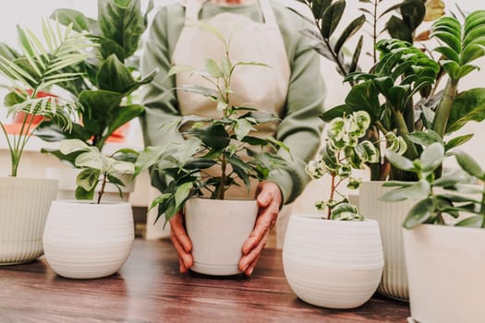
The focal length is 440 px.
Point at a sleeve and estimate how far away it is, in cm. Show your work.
Position in the image: (300, 118)
Edge pixels: (291, 201), (308, 26)
Apparent size = √((308 − 291)² + (201 − 26)²) = 176 px
Real size ≈ 39.6 cm
Depth = focal length × real size / apparent size = 440 × 39.6 / 176 = 99.0 cm
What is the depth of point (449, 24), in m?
0.588
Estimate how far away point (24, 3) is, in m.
1.378
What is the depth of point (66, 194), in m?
0.985
